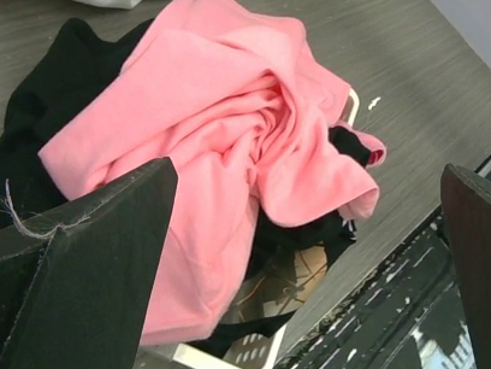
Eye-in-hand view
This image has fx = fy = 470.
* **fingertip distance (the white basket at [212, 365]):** 21.5 centimeters
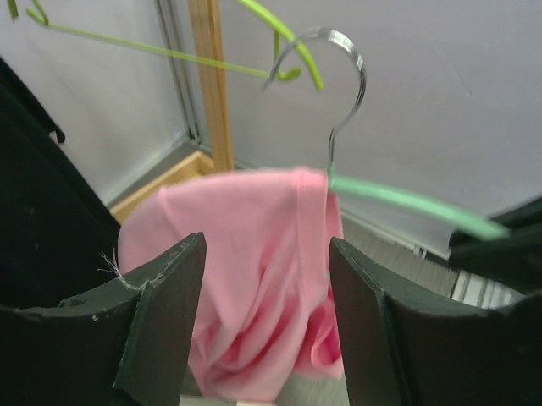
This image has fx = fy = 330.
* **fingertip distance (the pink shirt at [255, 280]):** 12.9 centimeters
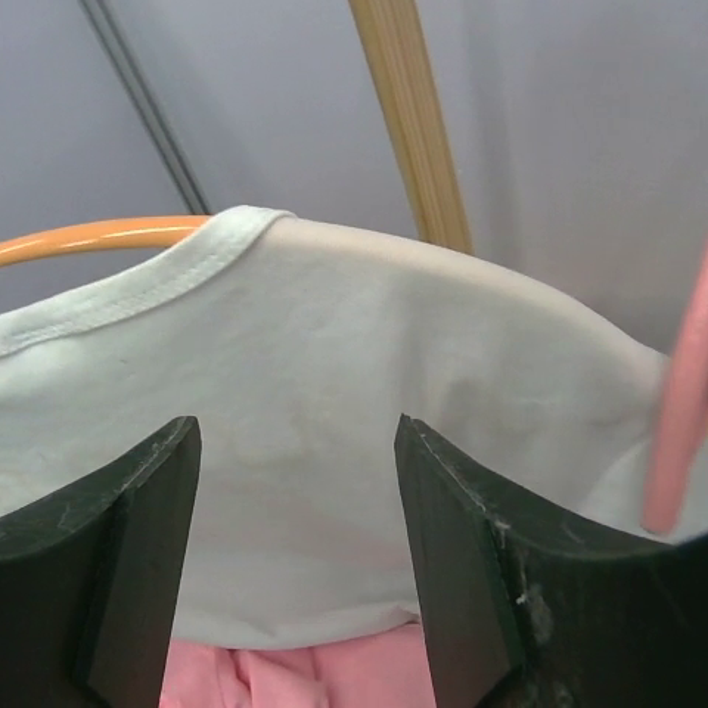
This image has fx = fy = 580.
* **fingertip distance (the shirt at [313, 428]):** 8.1 centimeters
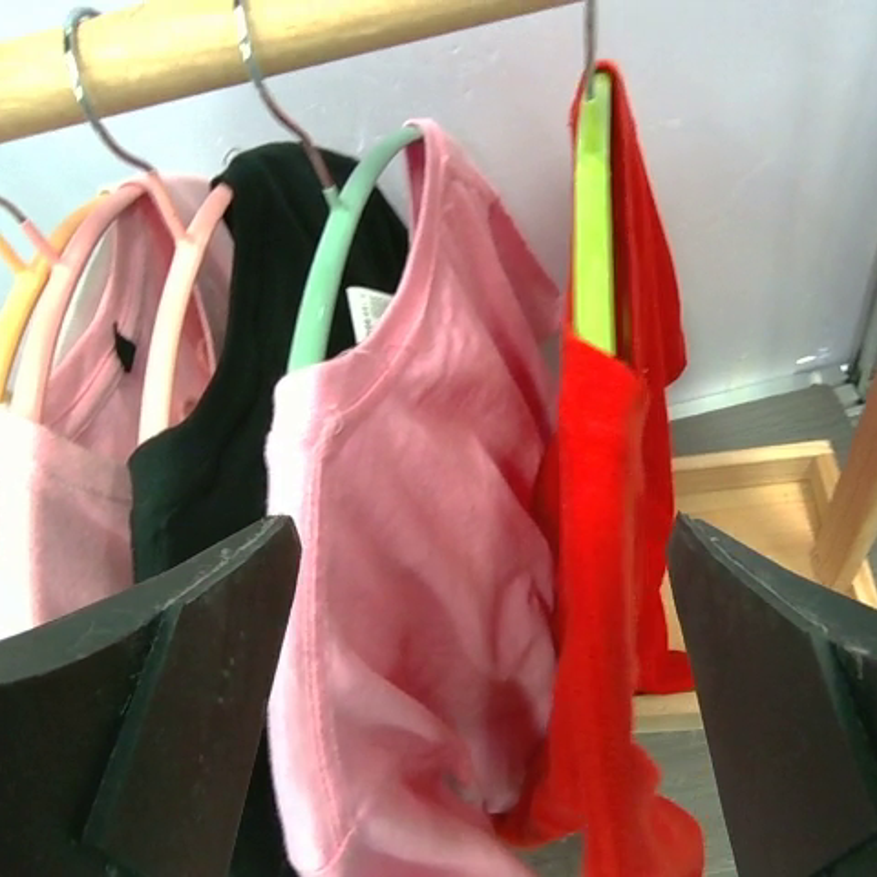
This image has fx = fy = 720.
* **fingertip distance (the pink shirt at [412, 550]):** 15.4 centimeters
